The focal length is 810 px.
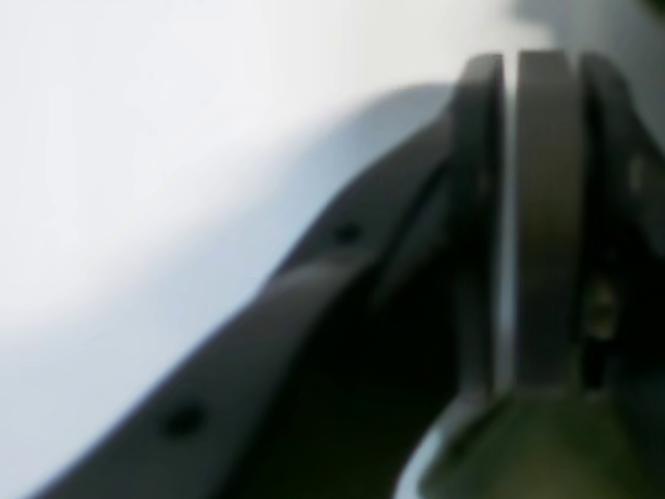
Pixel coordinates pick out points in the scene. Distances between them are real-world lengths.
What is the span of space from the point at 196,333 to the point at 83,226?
22 mm

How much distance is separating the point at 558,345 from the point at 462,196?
0.070 ft

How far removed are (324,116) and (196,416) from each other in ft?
0.210

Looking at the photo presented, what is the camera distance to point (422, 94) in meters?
0.122

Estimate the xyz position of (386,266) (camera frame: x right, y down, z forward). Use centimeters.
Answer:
(0.6, 0.2, 8.5)

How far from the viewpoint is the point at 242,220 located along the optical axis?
0.127 meters

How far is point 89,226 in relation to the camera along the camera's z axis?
0.422ft

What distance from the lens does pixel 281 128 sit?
4.91 inches

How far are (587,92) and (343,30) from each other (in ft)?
0.139

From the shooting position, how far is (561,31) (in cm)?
11.9

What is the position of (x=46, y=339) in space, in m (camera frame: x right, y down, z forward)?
(-0.039, 0.012, 0.130)

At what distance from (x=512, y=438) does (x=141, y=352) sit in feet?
0.182

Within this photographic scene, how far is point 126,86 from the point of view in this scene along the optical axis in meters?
0.126

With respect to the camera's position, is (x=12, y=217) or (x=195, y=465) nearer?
(x=195, y=465)

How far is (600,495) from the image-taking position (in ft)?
0.364

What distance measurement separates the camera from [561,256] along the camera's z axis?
9.0 cm

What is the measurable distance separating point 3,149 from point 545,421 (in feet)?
0.282

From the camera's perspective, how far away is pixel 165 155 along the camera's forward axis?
127mm

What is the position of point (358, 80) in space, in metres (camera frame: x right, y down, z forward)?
(0.004, -0.025, 0.123)
